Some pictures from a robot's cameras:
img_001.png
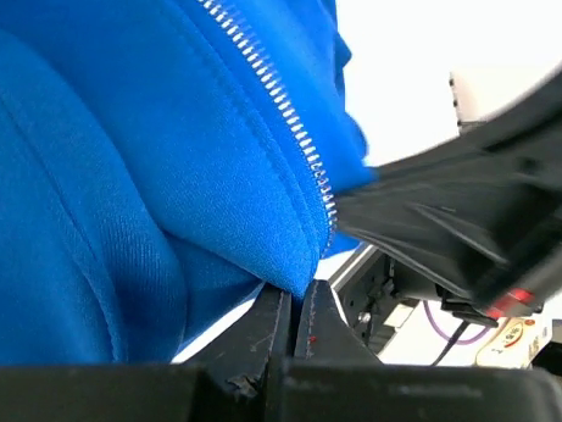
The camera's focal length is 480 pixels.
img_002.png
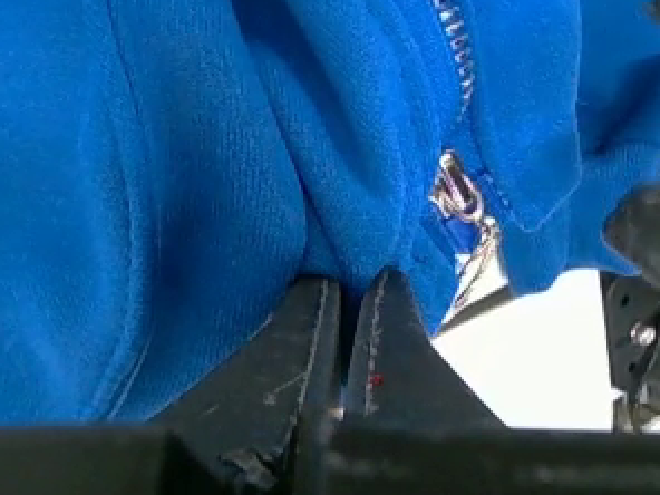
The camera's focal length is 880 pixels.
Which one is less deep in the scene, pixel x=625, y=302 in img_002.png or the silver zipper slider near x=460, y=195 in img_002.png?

The silver zipper slider near x=460, y=195 in img_002.png.

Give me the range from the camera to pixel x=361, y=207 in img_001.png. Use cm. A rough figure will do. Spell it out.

Nineteen centimetres.

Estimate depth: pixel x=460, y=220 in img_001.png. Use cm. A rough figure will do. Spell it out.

Twenty centimetres.

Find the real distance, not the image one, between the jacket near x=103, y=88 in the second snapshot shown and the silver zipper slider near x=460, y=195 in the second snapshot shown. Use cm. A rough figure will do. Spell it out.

Six centimetres.

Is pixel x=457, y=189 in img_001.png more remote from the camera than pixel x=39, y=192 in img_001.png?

Yep.

